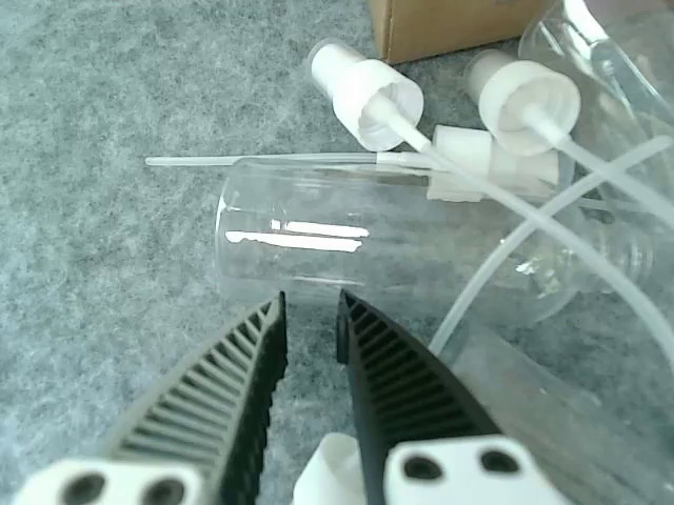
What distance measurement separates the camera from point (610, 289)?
136mm

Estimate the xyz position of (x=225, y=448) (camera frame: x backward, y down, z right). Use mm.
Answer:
(-84, 33, -19)

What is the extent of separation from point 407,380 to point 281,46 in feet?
0.400

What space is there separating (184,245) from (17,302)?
5.8 cm

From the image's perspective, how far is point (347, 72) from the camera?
5.30 inches

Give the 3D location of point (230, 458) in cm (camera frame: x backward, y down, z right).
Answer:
(-8.2, 3.4, -1.8)

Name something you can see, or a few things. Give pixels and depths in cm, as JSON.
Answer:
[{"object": "box", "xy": [453, 27], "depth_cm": 14.3}]

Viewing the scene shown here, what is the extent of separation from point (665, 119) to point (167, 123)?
158 mm

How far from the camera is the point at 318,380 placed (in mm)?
141

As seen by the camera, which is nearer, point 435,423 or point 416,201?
point 435,423

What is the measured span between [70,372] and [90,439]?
0.070 feet

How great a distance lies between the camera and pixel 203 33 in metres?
0.168

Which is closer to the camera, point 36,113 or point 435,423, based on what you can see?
point 435,423

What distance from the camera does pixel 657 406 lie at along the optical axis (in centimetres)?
13.0

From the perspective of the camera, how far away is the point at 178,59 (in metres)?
0.167

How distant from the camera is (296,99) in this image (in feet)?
0.522

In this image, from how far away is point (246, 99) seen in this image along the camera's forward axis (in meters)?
0.161
